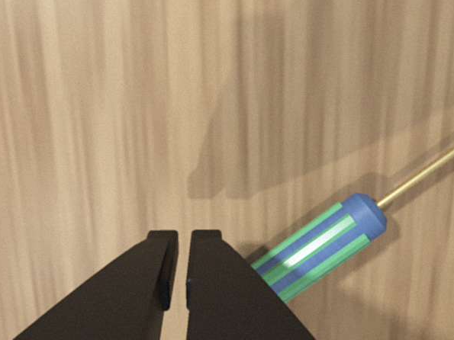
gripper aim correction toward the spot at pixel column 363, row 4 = Right 3 inches; up 3 inches.
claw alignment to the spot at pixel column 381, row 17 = Right 3 inches; up 3 inches.
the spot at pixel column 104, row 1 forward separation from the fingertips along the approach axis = 1 inch.
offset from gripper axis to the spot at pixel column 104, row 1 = Left 1 inch; up 3 inches.
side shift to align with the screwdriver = Right 2 inches.
